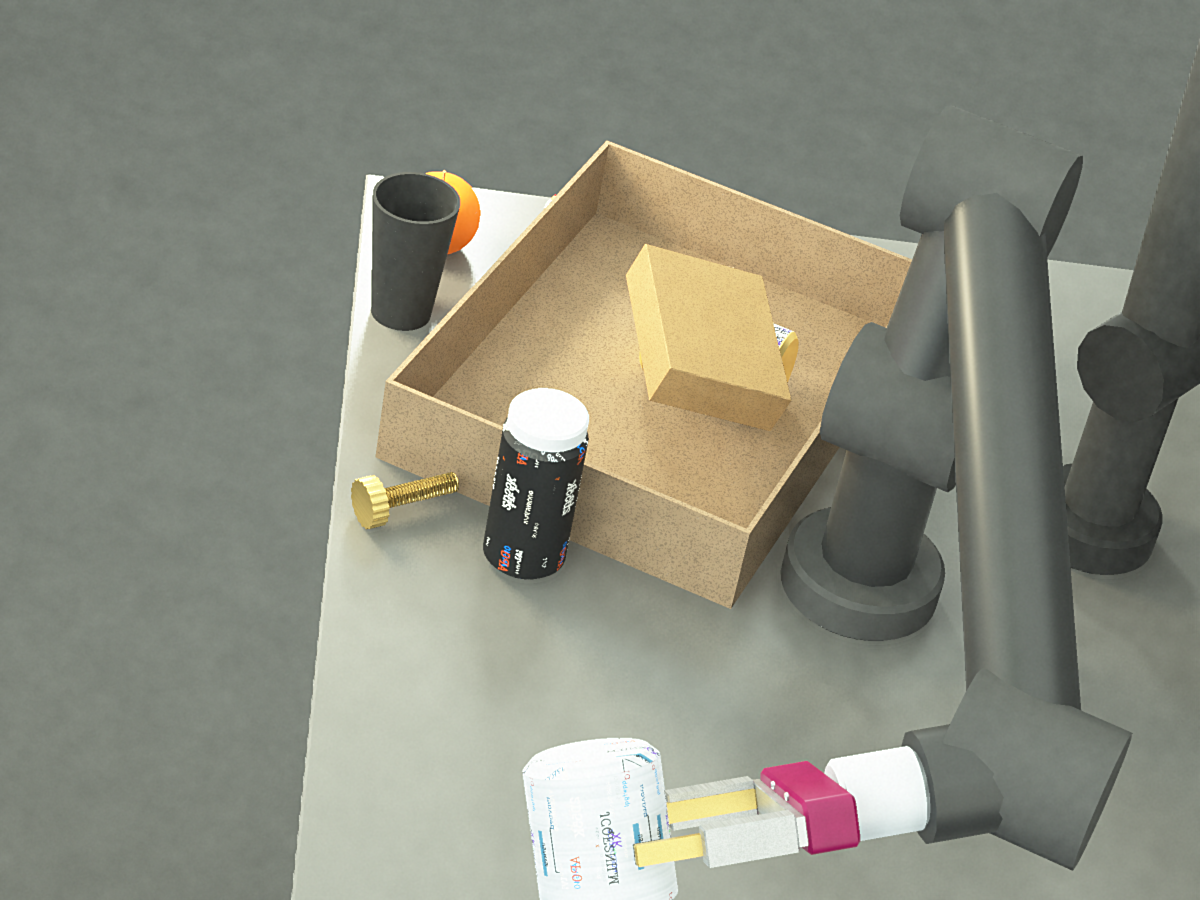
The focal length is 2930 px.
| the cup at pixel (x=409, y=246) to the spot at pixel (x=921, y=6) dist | 2.1 m. |
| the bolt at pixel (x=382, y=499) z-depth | 2.2 m. |
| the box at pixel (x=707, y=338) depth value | 2.2 m. |
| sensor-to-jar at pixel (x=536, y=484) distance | 2.1 m. |
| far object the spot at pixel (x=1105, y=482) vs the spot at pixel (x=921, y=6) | The spot at pixel (x=921, y=6). |
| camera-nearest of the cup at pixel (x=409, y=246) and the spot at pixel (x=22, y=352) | The cup at pixel (x=409, y=246). |
